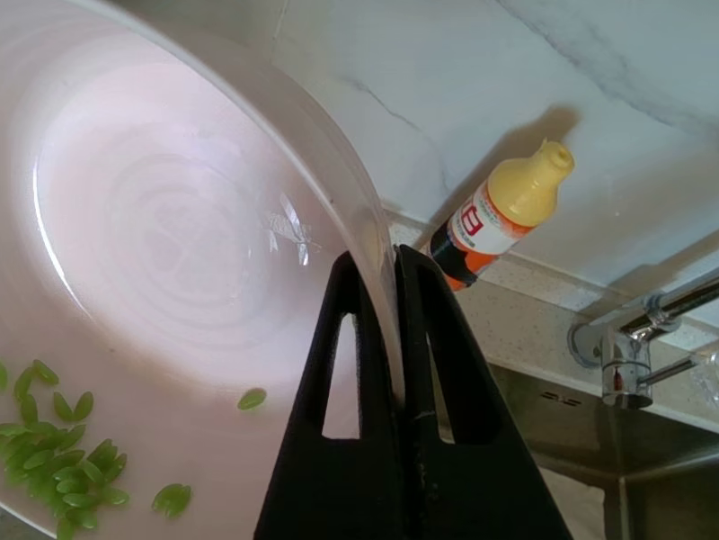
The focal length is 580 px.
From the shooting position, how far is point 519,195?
43.3 centimetres

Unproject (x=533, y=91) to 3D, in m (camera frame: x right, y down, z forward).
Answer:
(0.132, -0.136, 0.454)

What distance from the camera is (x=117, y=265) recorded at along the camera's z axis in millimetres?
155

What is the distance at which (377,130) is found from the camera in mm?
500

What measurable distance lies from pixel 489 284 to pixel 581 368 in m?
0.13

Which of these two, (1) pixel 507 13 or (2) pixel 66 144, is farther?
(1) pixel 507 13

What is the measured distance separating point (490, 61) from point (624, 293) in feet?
1.05

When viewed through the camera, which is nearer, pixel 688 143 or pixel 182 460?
pixel 182 460

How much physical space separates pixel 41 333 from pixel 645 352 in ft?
1.78

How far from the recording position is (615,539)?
2.382 feet

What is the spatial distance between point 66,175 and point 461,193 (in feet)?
1.45

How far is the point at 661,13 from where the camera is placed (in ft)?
1.29

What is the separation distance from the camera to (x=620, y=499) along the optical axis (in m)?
0.75

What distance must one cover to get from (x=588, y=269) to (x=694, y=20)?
0.27m

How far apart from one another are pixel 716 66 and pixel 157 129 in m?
0.42

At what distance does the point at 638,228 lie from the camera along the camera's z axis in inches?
21.82

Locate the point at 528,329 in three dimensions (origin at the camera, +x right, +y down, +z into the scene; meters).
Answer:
(0.178, 0.063, 0.621)

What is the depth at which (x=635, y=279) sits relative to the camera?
0.61 metres

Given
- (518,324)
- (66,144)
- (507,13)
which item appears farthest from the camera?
(518,324)

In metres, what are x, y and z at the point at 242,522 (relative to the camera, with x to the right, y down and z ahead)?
(-0.028, 0.060, 0.134)

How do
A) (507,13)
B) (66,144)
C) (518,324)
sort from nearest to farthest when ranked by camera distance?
(66,144) → (507,13) → (518,324)

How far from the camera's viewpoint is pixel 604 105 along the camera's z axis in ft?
1.49

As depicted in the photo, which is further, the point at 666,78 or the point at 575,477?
the point at 575,477
